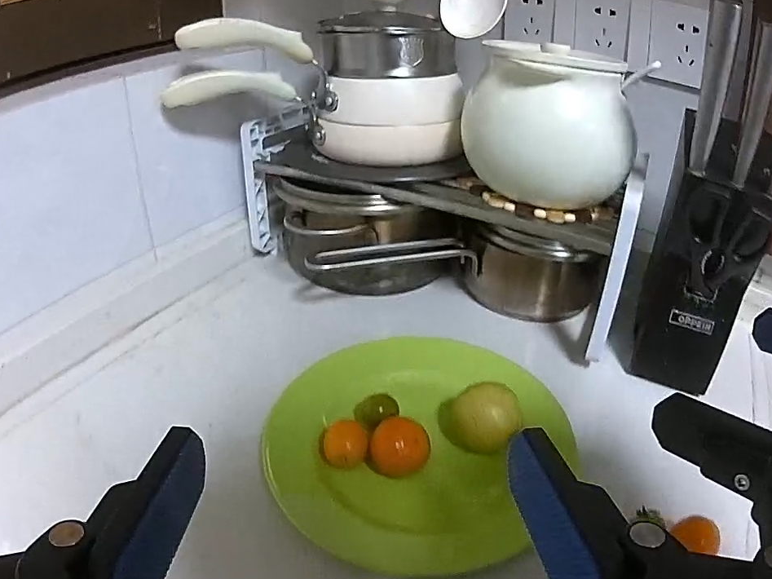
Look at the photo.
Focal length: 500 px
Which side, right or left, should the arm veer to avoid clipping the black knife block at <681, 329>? left
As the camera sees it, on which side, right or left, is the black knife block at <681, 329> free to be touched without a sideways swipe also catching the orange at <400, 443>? right
